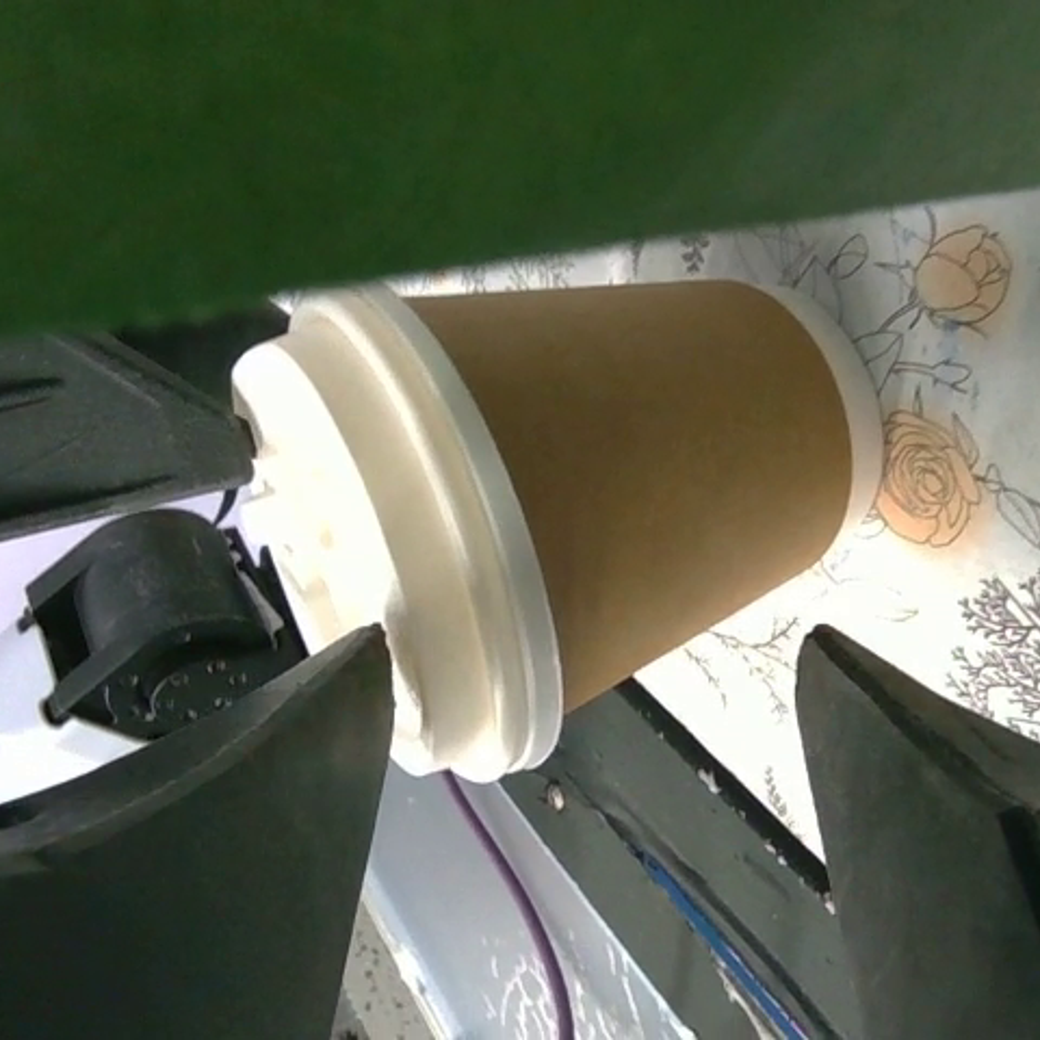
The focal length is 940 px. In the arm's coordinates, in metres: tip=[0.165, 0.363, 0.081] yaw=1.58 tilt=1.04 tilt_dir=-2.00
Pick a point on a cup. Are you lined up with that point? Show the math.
Cup: pixel (566, 464)
Spot straight below the gripper: (639, 628)
Error right in the picture ~ -0.006 m
Error up in the picture ~ 0.029 m
Picture right, in the arm's axes = (cos(yaw), sin(yaw)) = (cos(1.58), sin(1.58)) = (-0.009, 1.000)
Picture up, in the arm's axes = (-sin(yaw), cos(yaw)) = (-1.000, -0.009)
Move = error right * picture right + error up * picture up = -0.006 * (-0.009, 1.000) + 0.029 * (-1.000, -0.009) = (-0.029, -0.006) m
Goal = tip + move = (0.165, 0.363) + (-0.029, -0.006) = (0.136, 0.357) m
Length of the move = sqrt((-0.029)**2 + (-0.006)**2) = 0.030 m
Lined up (within 0.02 m)? 0.030 >= 0.02, so no
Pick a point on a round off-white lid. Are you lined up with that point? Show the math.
Round off-white lid: pixel (382, 510)
Spot straight below the gripper: (639, 628)
Error right in the picture ~ -0.009 m
Error up in the picture ~ 0.028 m
Picture right, in the arm's axes = (cos(yaw), sin(yaw)) = (cos(1.58), sin(1.58)) = (-0.009, 1.000)
Picture up, in the arm's axes = (-sin(yaw), cos(yaw)) = (-1.000, -0.009)
Move = error right * picture right + error up * picture up = -0.009 * (-0.009, 1.000) + 0.028 * (-1.000, -0.009) = (-0.028, -0.009) m
Goal = tip + move = (0.165, 0.363) + (-0.028, -0.009) = (0.137, 0.354) m
Length of the move = sqrt((-0.028)**2 + (-0.009)**2) = 0.029 m
Lined up (within 0.02 m)? 0.029 >= 0.02, so no
